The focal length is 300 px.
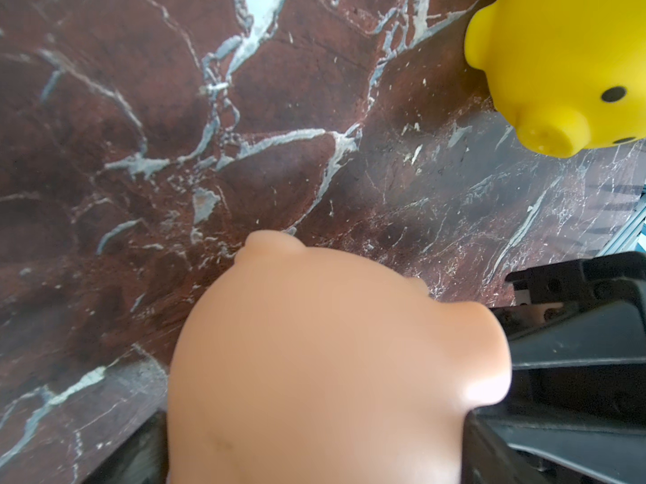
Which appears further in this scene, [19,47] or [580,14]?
[580,14]

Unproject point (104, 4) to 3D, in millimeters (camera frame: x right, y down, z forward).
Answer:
(-65, -66, 88)

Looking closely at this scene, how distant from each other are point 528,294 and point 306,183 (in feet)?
0.43

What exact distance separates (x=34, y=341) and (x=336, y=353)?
0.360ft

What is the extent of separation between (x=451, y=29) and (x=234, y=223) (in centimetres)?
15.3

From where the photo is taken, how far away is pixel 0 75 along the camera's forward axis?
0.262ft

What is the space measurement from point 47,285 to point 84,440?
0.07 m

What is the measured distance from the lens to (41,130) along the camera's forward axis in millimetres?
88

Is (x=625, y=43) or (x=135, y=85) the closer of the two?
(x=135, y=85)

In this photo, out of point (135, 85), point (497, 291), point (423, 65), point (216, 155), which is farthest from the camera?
point (497, 291)

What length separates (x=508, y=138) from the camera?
9.30 inches

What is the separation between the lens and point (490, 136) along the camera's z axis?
22.3 centimetres

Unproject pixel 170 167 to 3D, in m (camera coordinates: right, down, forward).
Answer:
(-0.057, -0.026, 0.110)

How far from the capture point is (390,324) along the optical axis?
0.08m

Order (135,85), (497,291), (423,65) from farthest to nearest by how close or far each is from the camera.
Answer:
1. (497,291)
2. (423,65)
3. (135,85)

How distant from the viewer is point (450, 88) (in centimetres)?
18.4

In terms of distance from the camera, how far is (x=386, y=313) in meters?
0.08

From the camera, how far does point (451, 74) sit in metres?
0.18

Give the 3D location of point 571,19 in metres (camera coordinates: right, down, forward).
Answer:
(0.103, -0.086, 0.132)

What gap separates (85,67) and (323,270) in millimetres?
93

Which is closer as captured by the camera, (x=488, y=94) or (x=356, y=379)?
(x=356, y=379)

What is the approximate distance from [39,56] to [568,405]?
22.8 centimetres

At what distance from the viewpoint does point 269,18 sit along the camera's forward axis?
0.12 meters
